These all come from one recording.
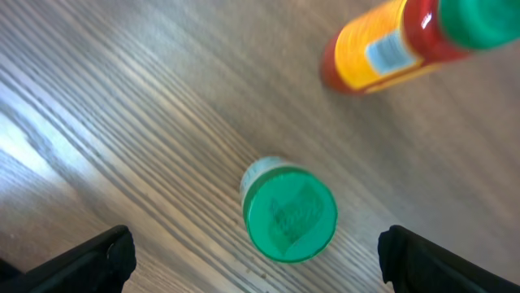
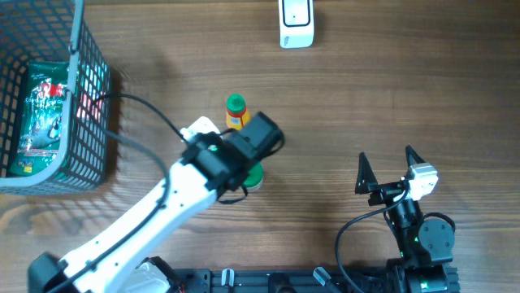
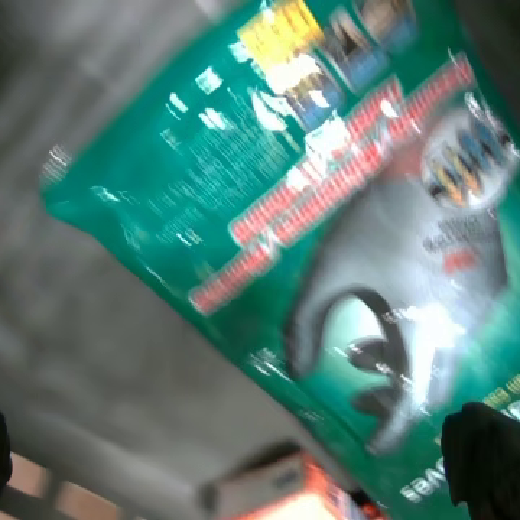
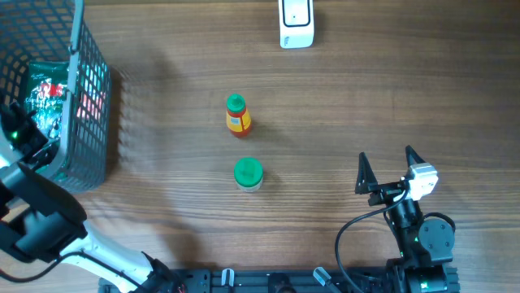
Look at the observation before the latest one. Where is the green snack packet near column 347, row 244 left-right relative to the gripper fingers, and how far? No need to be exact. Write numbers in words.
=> Right four centimetres
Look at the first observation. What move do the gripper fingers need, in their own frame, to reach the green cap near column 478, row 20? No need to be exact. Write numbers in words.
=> Right nine centimetres; up seven centimetres; forward five centimetres
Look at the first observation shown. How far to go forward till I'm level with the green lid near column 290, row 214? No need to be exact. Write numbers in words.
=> Seven centimetres
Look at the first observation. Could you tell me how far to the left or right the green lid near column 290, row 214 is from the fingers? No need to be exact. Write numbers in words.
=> Right two centimetres
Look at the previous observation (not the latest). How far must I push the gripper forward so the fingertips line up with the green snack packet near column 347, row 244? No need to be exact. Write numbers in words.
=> Nine centimetres
